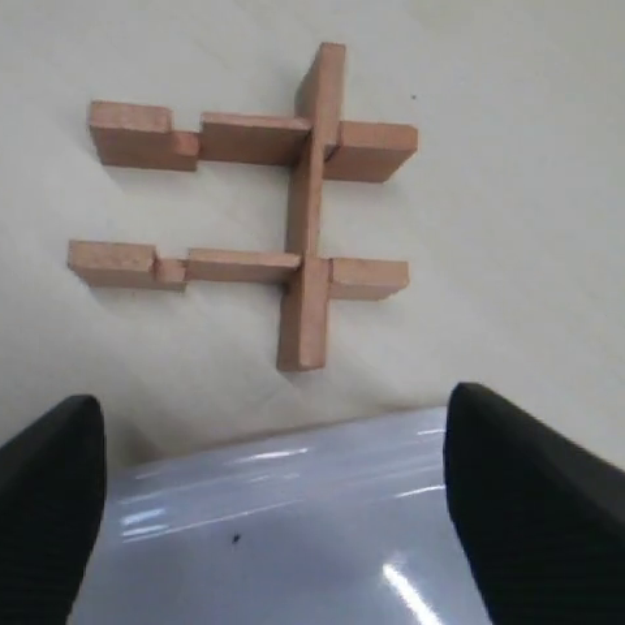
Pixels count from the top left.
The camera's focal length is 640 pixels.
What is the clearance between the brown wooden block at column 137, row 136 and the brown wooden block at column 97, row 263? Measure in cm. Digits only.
2.5

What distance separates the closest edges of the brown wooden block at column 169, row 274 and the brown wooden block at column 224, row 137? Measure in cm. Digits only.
3.0

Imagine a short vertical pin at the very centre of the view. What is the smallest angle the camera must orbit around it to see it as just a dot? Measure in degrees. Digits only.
14

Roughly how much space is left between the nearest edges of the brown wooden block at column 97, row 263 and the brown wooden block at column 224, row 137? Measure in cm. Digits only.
3.1

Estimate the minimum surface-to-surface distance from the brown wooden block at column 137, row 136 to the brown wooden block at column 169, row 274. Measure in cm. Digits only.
2.7

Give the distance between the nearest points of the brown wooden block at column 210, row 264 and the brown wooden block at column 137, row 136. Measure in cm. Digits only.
2.6

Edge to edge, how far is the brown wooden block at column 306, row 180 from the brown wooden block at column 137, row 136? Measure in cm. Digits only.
2.3

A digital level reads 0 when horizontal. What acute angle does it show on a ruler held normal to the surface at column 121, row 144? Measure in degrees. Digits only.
2

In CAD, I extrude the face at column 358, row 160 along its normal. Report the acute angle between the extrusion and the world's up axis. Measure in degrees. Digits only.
89

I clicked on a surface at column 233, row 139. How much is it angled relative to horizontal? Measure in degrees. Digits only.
88

